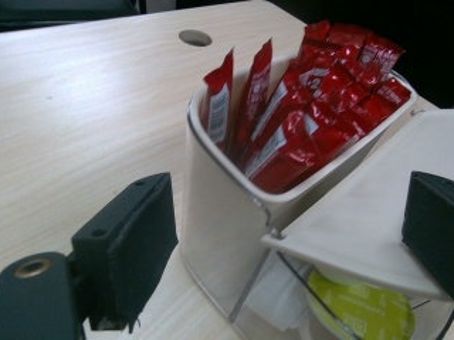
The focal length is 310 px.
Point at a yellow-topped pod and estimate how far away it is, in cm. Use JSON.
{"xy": [359, 312], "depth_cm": 14.6}
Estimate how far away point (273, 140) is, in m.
0.14
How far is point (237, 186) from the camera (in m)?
0.12
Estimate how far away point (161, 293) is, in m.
0.21
